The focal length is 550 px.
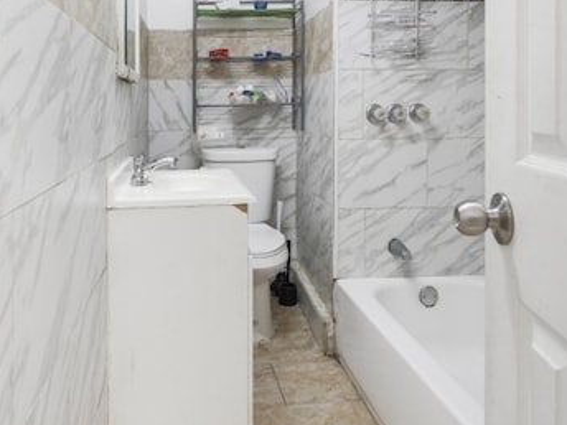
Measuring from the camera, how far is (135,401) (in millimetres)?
1553

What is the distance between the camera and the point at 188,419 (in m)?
1.59

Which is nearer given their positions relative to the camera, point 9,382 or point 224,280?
point 9,382

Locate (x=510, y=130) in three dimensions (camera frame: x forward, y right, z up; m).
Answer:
(0.80, 0.31, 0.12)

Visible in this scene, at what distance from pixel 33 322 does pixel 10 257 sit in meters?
0.16

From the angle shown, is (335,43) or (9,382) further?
(335,43)

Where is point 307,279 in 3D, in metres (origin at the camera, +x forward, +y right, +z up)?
(3.01, 0.11, -0.35)

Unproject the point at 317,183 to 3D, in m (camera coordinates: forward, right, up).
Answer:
(2.75, 0.16, 0.15)

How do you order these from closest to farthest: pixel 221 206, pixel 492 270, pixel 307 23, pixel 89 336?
pixel 492 270, pixel 89 336, pixel 221 206, pixel 307 23

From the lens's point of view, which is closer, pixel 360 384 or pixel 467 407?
pixel 467 407

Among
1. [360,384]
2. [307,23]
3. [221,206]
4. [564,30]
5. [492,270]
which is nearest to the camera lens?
[564,30]

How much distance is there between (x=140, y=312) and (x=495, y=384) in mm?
958

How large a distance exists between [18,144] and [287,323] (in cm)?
225

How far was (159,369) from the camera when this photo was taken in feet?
5.11

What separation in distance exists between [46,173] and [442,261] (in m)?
2.00

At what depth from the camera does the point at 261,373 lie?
7.72ft

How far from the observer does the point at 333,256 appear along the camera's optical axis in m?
2.48

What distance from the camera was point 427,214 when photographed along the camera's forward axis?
8.23 feet

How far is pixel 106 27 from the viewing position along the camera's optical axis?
56.9 inches

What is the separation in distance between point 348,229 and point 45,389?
1.71 meters

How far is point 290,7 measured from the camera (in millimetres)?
2984

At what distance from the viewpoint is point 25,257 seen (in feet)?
2.56

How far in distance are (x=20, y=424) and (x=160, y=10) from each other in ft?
8.60
